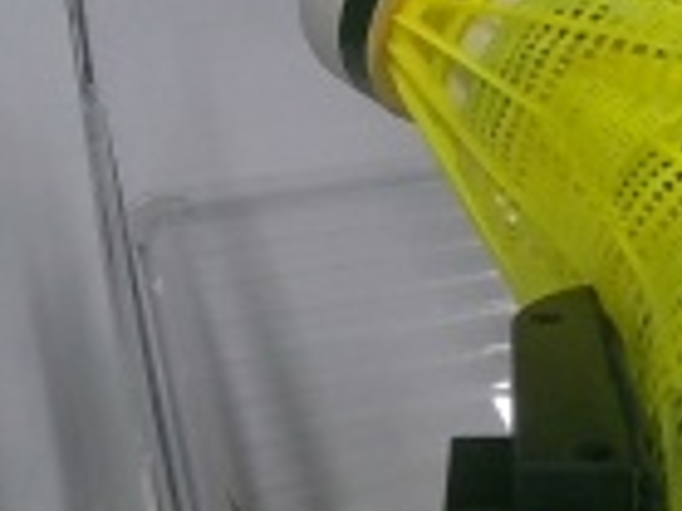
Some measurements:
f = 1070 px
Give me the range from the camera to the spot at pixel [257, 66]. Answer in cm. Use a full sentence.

The spot at pixel [257, 66] appears at a camera distance of 29.3 centimetres.

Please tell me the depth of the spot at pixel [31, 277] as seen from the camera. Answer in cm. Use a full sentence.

In camera coordinates, the spot at pixel [31, 277] has a depth of 24.3 centimetres.

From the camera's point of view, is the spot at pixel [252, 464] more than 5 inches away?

Yep.

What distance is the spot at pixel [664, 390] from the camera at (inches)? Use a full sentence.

The z-distance from the camera to the spot at pixel [664, 390] is 3.2 inches.

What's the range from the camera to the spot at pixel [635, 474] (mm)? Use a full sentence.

The distance from the camera to the spot at pixel [635, 474] is 73 millimetres.

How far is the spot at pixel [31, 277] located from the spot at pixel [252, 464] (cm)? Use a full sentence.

The direct distance between the spot at pixel [31, 277] and the spot at pixel [252, 464] works out to 6.7 centimetres.

